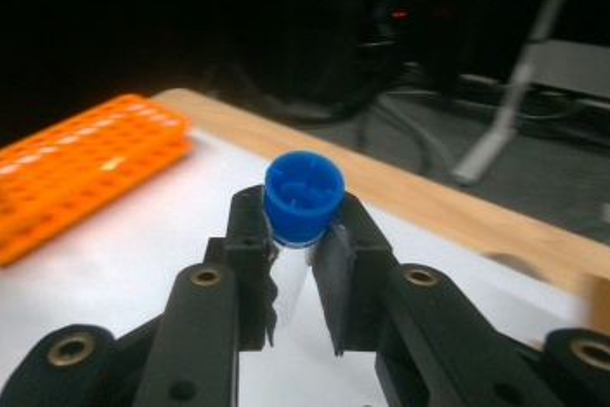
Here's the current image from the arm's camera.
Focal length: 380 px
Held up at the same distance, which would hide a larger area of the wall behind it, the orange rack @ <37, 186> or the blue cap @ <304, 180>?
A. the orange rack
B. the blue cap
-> A.
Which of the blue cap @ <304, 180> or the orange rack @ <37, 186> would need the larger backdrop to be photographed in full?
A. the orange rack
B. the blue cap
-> A.
